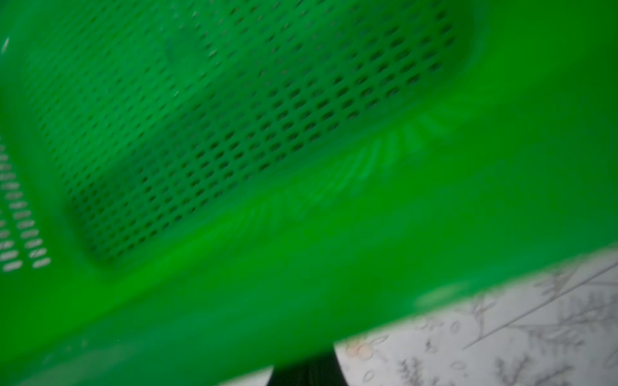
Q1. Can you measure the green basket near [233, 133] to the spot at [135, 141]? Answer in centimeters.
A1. About 8.0 cm.

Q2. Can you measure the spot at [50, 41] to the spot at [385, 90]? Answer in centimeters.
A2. About 25.4 cm.

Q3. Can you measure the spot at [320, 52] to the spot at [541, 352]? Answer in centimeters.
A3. About 19.3 cm.

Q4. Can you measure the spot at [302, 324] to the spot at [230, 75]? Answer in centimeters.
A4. About 14.0 cm.

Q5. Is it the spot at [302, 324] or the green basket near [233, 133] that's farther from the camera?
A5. The green basket near [233, 133] is further away.

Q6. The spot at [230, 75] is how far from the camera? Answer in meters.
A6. I'd estimate 0.140 m.

